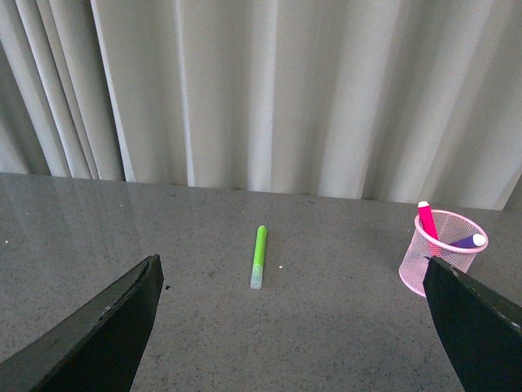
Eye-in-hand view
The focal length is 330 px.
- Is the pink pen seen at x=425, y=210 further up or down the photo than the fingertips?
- In the photo, the pink pen seen at x=425, y=210 appears further up.
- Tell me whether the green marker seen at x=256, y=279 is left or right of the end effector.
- Left for the green marker seen at x=256, y=279.
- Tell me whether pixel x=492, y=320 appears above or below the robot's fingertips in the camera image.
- Pixel x=492, y=320 appears below the robot's fingertips in the camera image.
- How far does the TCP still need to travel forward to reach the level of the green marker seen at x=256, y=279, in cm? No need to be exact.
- About 27 centimeters.
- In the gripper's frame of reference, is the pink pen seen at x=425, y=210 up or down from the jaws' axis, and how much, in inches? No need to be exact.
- Go 6 inches down.
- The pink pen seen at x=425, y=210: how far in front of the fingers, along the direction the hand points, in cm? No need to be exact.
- The pink pen seen at x=425, y=210 is 29 centimeters ahead.
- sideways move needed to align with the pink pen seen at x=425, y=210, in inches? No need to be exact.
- Estimate: 8 inches right.
